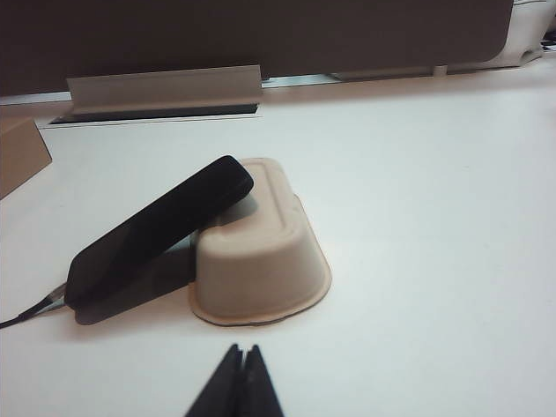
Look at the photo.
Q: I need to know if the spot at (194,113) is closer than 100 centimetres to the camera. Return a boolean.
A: true
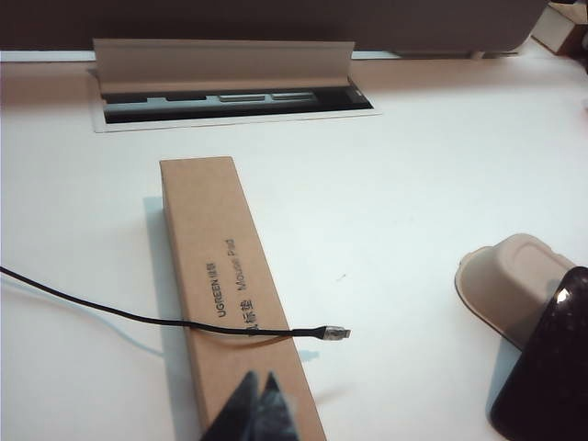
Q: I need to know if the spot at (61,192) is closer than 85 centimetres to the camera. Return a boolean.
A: true
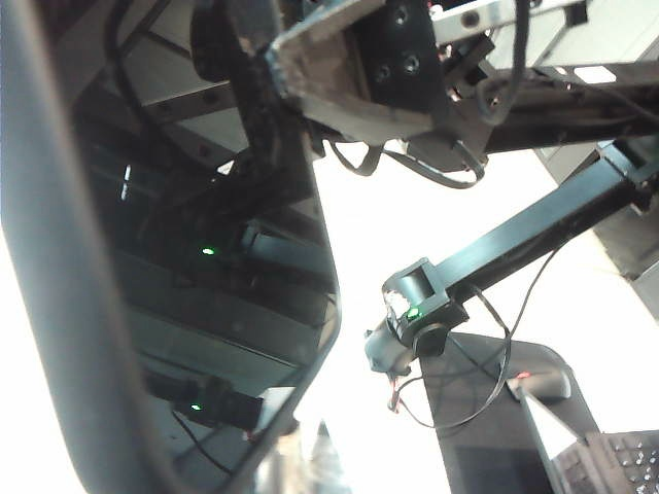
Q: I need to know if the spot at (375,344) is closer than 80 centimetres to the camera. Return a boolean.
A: true
